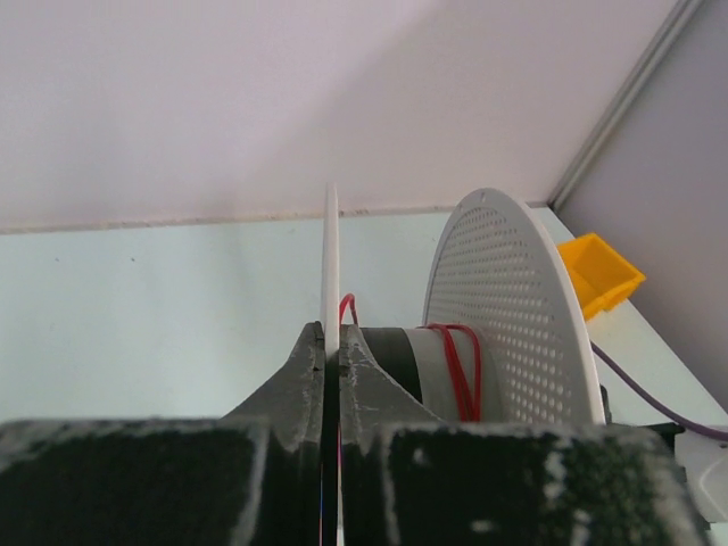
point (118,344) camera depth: 59.6 cm
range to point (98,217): 71.9 cm
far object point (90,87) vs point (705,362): point (705,362)
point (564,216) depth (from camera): 110.0 cm
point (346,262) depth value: 80.2 cm
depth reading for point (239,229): 79.2 cm
